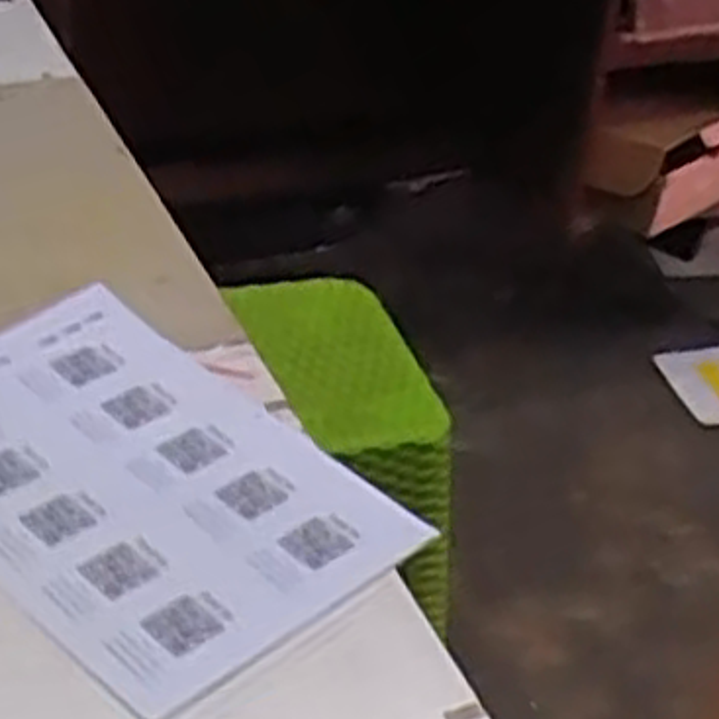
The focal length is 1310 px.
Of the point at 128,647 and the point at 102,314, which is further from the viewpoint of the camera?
the point at 102,314

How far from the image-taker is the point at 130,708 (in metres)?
0.652

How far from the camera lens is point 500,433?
2068mm

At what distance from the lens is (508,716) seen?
155.1 centimetres

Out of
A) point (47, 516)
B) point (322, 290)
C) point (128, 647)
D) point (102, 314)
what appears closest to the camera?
point (128, 647)

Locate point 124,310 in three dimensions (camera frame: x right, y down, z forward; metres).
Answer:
(-0.165, -0.034, 0.926)

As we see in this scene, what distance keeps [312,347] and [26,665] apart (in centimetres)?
64.3

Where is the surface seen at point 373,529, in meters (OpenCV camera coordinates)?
(0.008, 0.099, 0.753)

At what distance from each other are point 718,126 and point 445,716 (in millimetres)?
1482

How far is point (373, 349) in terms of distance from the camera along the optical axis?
1.313m

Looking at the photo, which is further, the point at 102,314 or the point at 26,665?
the point at 102,314

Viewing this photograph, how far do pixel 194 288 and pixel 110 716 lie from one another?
0.813 metres

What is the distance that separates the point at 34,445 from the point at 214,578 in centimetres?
16.6

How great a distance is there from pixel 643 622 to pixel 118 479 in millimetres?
1019

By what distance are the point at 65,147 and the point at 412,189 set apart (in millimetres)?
1321

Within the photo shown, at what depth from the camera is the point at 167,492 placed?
0.778 meters

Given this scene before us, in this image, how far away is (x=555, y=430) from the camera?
6.951ft

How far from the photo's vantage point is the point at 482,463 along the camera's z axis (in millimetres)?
2041

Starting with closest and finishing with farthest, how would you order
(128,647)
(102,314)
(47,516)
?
1. (128,647)
2. (47,516)
3. (102,314)

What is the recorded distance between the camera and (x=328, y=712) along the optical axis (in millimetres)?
655

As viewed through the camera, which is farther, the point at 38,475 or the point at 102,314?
the point at 102,314

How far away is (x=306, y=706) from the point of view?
25.87 inches

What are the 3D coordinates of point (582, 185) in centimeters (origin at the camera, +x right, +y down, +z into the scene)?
(33.0, -25.6, 195.4)
